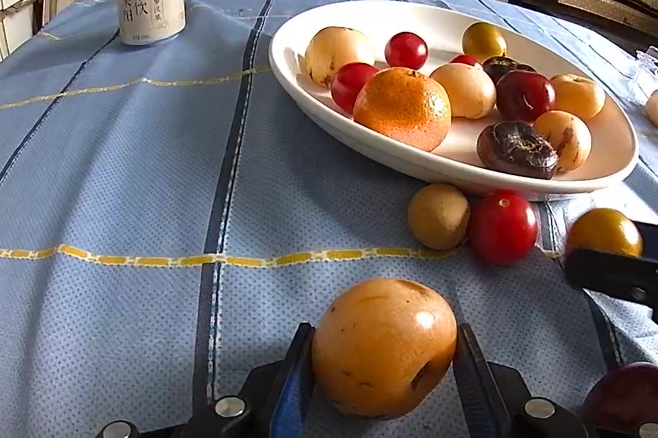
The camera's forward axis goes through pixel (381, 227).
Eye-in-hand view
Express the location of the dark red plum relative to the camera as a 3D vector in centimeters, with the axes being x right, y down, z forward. (8.4, 5.6, 10.6)
